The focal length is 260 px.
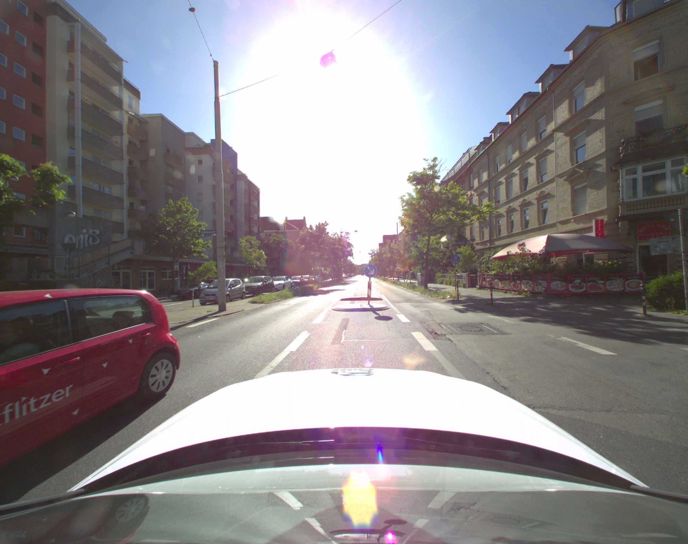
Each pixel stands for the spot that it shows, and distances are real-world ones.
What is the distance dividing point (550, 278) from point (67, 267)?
89.4 ft

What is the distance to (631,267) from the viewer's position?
15.2m

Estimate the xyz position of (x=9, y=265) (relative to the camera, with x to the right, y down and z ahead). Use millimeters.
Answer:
(-19203, -265, 14571)

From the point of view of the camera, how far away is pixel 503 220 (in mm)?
28047

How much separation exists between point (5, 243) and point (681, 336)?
28.0 m

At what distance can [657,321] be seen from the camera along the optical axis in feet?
24.5

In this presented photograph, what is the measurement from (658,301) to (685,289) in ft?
3.08

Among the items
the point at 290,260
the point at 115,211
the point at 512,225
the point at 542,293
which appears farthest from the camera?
the point at 290,260

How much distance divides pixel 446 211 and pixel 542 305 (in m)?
10.4

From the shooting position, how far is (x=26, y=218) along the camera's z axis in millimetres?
14893

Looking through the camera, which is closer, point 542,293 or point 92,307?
point 92,307

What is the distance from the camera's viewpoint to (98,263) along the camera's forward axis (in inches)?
677

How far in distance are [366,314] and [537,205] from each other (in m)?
21.6

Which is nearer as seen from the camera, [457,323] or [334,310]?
[457,323]

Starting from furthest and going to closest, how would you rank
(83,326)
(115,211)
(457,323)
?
(115,211)
(457,323)
(83,326)

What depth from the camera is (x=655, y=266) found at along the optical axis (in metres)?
18.8

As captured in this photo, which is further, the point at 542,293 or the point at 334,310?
the point at 542,293

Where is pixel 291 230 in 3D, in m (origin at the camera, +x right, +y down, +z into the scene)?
(-15.04, -10.37, 67.78)

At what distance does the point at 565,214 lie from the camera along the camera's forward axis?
1934cm

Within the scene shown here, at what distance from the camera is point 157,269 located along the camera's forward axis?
97.3 ft

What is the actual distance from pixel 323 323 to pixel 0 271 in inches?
788

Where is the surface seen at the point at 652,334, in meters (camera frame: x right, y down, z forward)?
(7.09, 1.46, 6.01)

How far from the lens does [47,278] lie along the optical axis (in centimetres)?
1444
